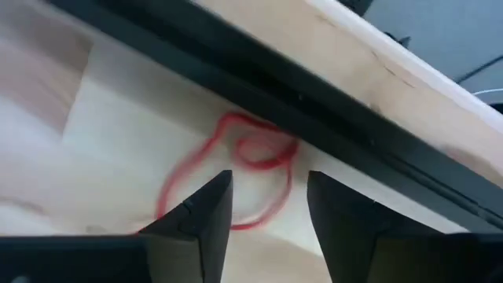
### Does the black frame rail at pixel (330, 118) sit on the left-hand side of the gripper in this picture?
No.

